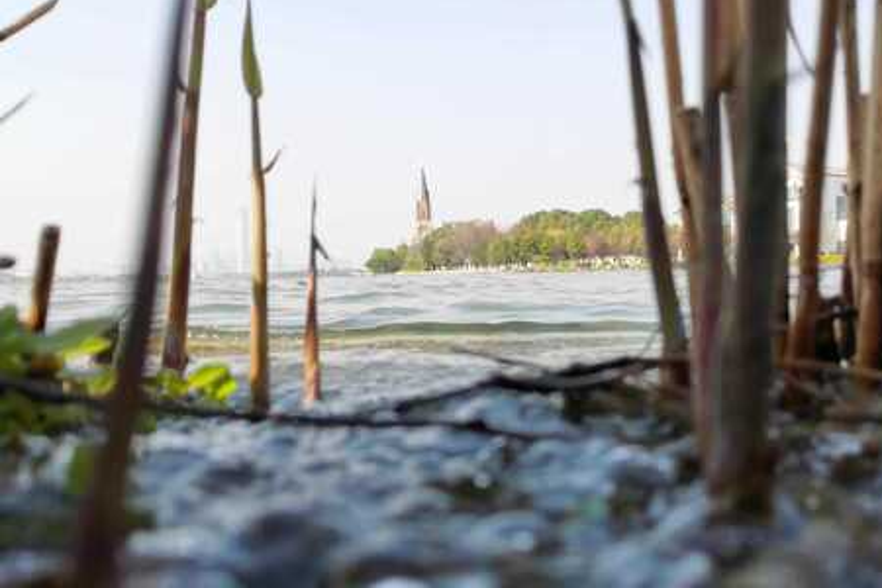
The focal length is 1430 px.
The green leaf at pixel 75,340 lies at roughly 91.5 cm from the camera.
